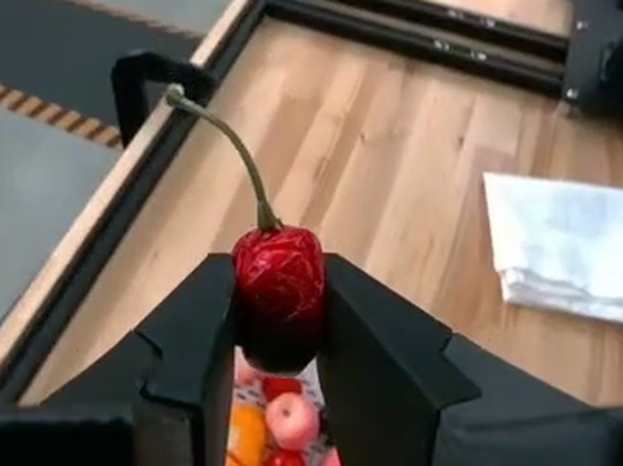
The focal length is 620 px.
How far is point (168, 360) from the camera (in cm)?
6.6
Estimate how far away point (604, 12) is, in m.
0.62
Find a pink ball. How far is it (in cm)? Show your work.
Pixel: (292, 419)
Edges: (292, 394), (292, 449)
Apparent size = 449 − 394 = 55 px
Real size ≈ 3.2 cm
Distance = focal length × real size ÷ apparent size = 620 × 3.2 ÷ 55 = 36.1 cm
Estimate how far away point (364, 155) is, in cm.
55.1
